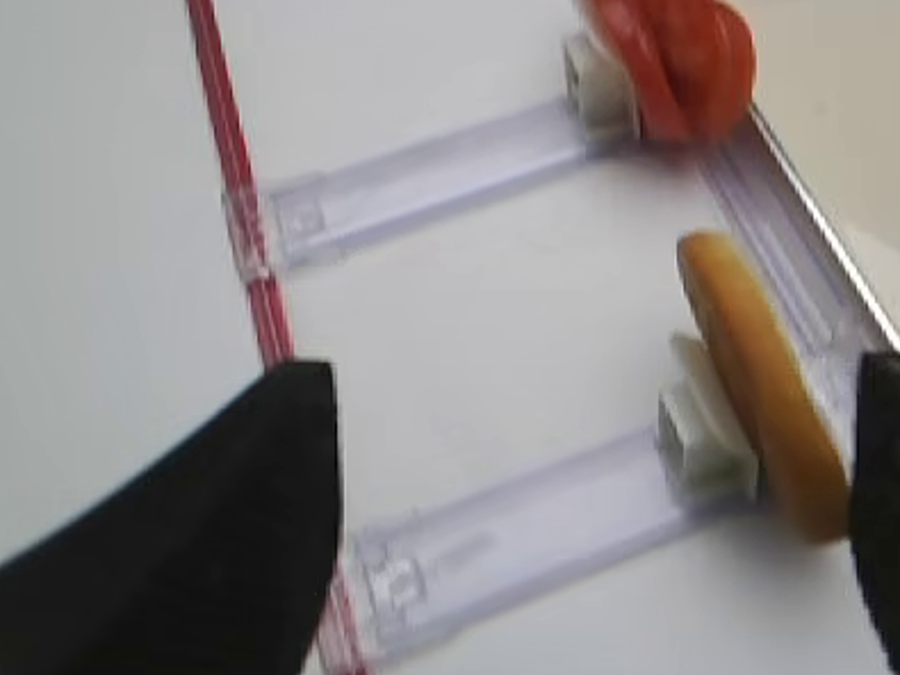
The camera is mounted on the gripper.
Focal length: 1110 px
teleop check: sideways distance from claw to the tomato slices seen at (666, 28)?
2.9 cm right
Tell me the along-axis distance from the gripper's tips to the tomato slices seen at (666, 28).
28.2 cm
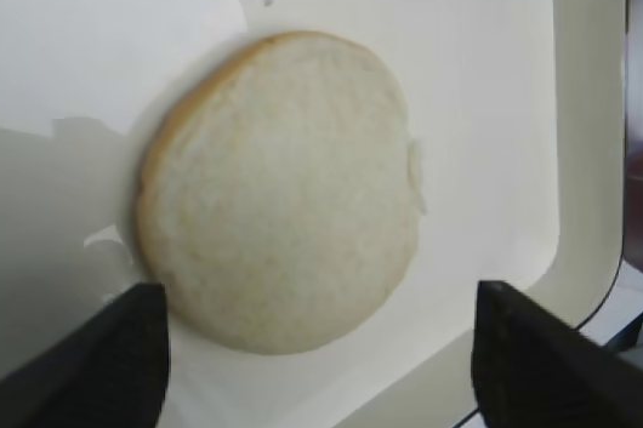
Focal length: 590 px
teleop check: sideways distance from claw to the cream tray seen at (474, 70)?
5.7 cm right
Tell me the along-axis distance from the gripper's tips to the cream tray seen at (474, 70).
11.2 cm
